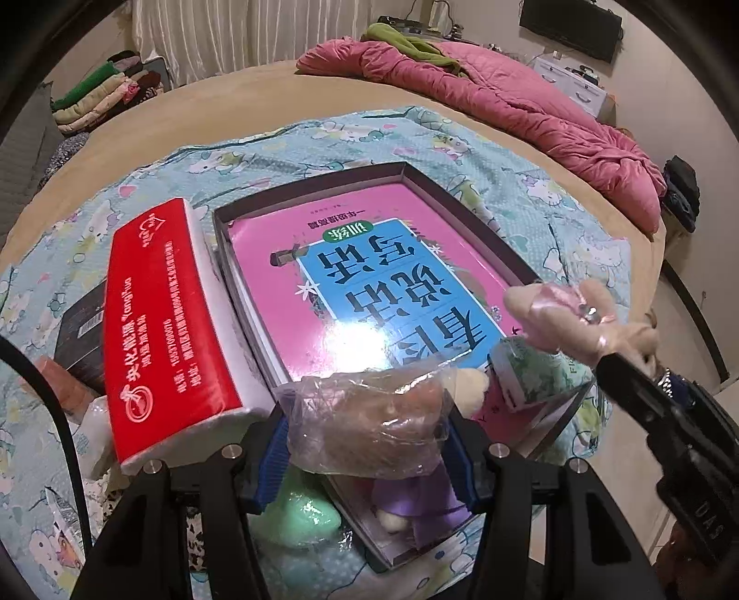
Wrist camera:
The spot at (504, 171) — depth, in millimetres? 349 mm
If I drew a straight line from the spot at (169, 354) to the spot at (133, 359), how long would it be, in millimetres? 23 mm
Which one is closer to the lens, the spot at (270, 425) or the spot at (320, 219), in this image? the spot at (270, 425)
